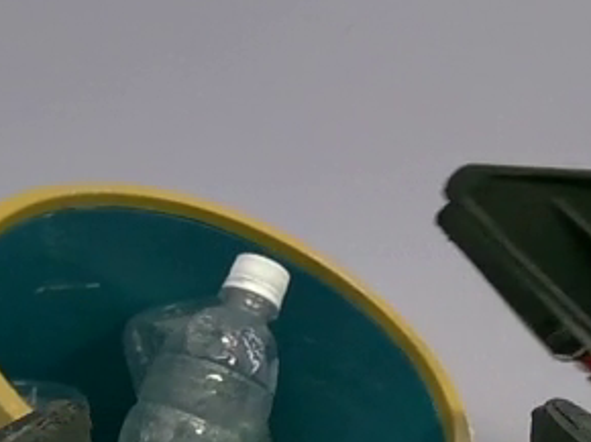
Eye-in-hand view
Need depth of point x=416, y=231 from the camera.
about 0.784 m
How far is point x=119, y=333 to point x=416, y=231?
about 0.392 m
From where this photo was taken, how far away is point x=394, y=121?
about 0.740 m
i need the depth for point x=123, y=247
about 0.444 m
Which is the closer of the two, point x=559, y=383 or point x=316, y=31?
point x=316, y=31
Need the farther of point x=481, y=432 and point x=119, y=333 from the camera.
point x=481, y=432
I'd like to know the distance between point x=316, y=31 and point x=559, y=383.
about 0.461 m
